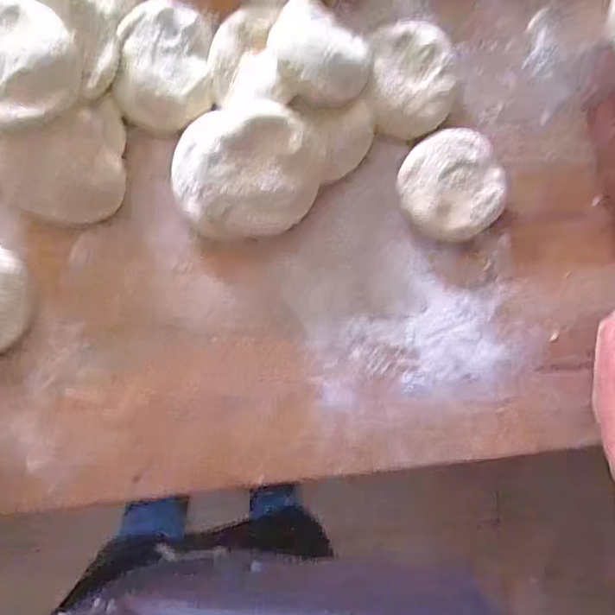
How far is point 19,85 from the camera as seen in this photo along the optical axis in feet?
1.32

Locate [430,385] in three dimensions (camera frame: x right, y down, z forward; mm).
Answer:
(113, 72, 507)

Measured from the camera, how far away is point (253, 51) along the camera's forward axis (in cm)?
46.0

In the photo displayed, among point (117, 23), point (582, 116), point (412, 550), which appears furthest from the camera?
point (412, 550)

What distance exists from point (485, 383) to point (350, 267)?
170 millimetres

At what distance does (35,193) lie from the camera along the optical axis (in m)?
0.43

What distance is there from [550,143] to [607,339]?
0.19m

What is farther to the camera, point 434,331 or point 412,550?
point 412,550

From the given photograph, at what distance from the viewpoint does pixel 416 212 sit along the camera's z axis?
49.0 cm

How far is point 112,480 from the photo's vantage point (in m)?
0.46

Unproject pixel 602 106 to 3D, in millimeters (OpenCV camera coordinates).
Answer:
(268, -183, 503)

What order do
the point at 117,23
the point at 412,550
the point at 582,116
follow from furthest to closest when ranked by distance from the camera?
the point at 412,550, the point at 582,116, the point at 117,23

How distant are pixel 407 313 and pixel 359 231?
8.6 centimetres

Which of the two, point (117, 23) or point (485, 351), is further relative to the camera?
point (485, 351)

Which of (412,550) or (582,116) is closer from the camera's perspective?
(582,116)

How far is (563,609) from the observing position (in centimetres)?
119.9

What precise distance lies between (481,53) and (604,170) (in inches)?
6.16

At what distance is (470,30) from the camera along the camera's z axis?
19.75 inches

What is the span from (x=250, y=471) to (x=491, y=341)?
250mm

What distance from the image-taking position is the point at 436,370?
1.668 feet

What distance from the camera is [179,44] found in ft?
1.49

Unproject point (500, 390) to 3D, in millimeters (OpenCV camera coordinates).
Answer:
(182, 79, 521)

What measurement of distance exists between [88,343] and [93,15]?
0.849 feet
